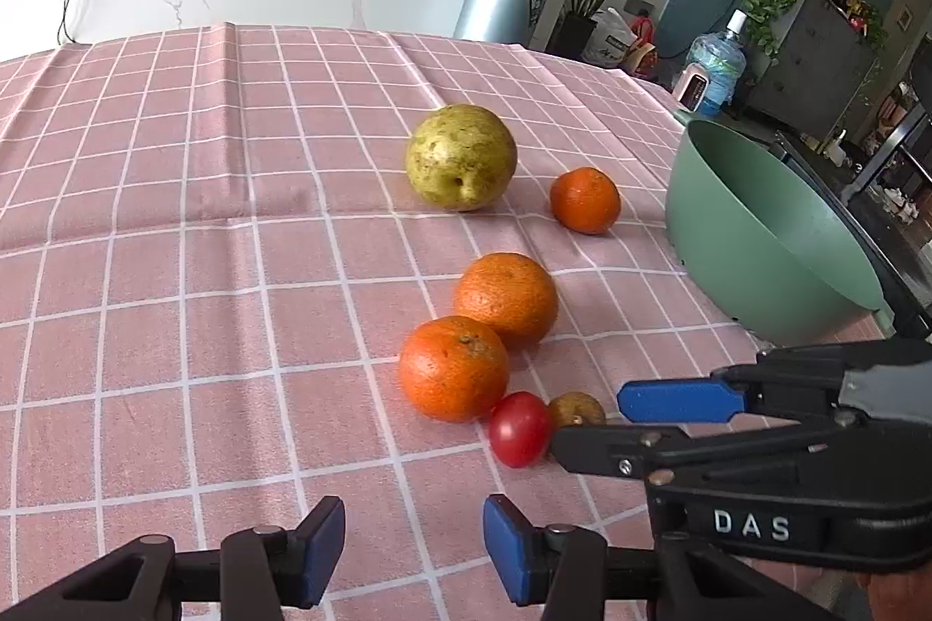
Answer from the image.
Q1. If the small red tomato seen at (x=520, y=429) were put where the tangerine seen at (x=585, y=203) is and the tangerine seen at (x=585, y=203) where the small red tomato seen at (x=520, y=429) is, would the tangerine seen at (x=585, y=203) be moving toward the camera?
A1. yes

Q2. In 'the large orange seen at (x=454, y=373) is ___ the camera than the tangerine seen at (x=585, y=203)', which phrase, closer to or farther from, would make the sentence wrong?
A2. farther from

